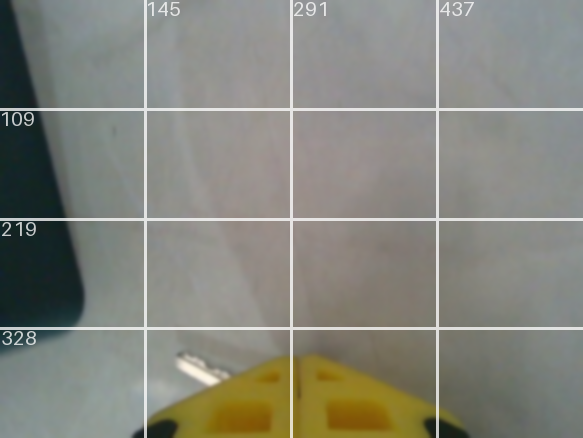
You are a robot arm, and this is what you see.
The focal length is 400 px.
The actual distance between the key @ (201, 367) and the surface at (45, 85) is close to 4 inches.
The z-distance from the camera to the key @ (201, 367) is 4 inches.
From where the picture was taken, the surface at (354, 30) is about 4 inches away.
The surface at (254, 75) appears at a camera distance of 4 inches.
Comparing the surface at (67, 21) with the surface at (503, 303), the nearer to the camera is the surface at (503, 303).
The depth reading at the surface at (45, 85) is 5 inches.
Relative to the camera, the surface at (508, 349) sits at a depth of 3 inches.
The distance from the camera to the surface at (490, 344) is 3 inches.
